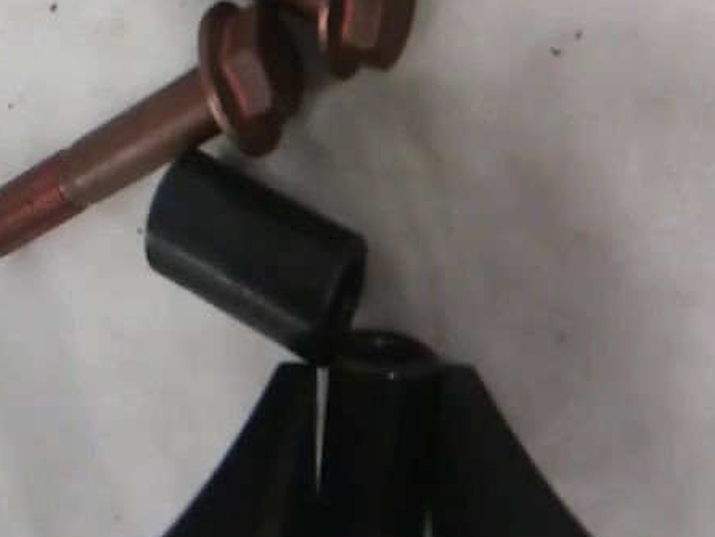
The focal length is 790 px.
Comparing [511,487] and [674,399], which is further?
[674,399]

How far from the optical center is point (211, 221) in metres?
0.12

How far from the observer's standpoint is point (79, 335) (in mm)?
151

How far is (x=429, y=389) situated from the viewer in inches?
4.08

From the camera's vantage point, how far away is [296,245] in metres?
0.12

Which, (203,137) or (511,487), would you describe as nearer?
(511,487)

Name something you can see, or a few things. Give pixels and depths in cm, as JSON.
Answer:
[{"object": "sleeve", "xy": [376, 444], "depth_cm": 10.2}]

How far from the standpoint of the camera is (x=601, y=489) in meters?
0.13

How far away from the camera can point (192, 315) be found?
14.4cm

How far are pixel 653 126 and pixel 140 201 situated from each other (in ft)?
0.29

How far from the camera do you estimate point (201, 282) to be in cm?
12.3

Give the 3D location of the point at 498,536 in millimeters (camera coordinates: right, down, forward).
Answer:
(15, 28, 87)

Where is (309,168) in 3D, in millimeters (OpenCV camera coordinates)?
(-8, -17, 133)

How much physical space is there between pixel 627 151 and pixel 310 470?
0.215ft

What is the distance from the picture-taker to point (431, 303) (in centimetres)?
13.1

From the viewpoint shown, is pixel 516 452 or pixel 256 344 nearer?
pixel 516 452

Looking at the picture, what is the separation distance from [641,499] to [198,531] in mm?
76

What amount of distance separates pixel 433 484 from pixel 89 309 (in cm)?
7.6
